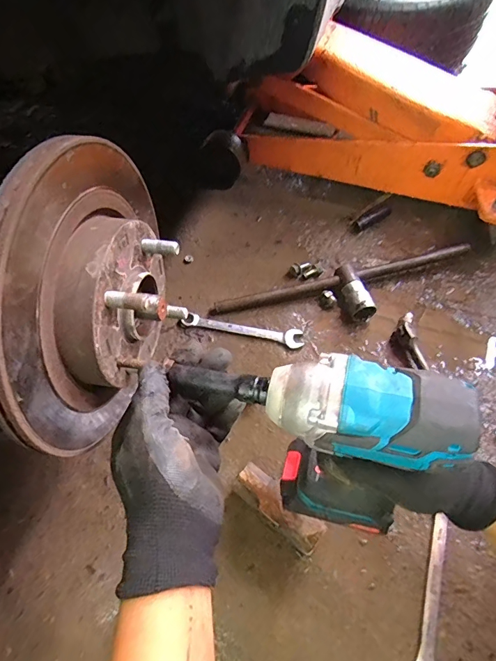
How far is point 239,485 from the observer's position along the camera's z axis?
1.732 ft

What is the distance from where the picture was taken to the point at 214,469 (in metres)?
0.32

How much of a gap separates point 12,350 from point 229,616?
431 mm

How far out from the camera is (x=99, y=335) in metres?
0.28

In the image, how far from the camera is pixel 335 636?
0.48 metres

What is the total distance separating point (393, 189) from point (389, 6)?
0.38m

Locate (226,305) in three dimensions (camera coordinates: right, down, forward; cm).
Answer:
(-3.6, -4.3, 69.1)

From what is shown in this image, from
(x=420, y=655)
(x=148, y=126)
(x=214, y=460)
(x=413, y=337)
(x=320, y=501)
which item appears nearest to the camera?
(x=214, y=460)

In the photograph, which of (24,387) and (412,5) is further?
(412,5)

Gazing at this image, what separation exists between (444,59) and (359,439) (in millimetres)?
1041

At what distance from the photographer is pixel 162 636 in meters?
0.22

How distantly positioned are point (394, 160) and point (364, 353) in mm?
361

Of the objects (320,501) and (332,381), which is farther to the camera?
(320,501)

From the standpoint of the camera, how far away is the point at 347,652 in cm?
47.4

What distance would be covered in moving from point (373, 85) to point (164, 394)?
644 mm

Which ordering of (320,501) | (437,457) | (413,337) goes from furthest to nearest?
(413,337) → (320,501) → (437,457)

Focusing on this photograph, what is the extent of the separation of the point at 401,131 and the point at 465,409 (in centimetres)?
61.5

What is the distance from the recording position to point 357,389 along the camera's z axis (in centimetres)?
25.6

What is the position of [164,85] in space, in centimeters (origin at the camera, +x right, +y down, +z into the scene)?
(-15.4, -45.0, 75.3)

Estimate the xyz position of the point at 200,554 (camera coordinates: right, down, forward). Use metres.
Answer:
(-0.029, 0.139, 0.253)

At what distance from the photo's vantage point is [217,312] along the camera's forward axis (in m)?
0.69

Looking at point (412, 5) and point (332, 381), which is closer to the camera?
point (332, 381)

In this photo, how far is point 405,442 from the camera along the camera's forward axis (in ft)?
0.80
